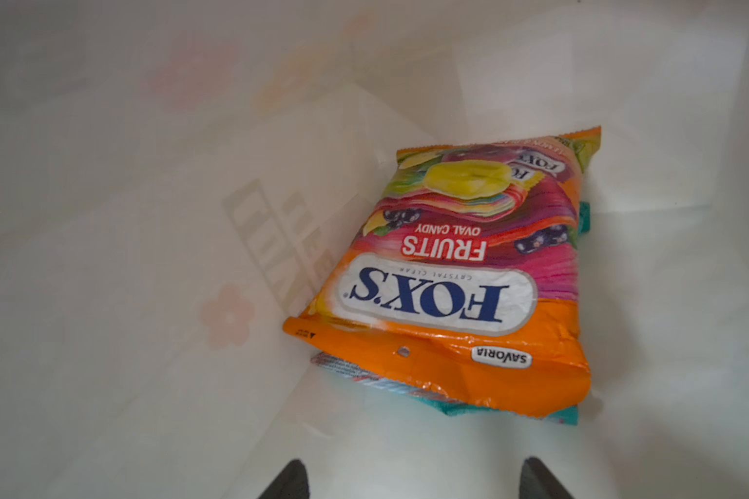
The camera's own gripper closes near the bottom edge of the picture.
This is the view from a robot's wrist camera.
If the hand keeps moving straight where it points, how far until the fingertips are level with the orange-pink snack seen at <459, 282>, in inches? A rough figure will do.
3

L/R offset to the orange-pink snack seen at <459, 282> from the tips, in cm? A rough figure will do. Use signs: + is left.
-2

